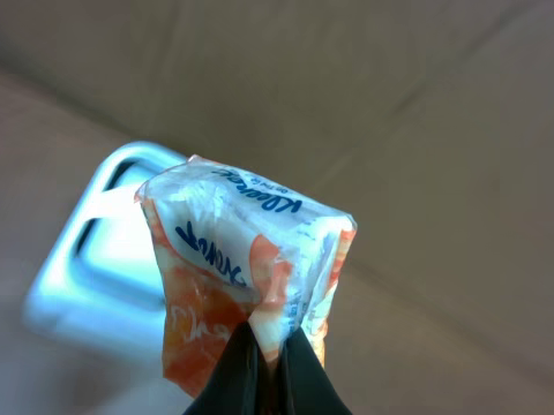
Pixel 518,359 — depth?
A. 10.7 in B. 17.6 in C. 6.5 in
B
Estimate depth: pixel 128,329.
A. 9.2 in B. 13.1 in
A
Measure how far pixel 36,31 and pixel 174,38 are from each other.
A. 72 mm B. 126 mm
B
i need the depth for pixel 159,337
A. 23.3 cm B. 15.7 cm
A
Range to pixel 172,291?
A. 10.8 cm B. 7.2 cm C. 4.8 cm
A
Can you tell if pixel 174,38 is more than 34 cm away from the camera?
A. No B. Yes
A
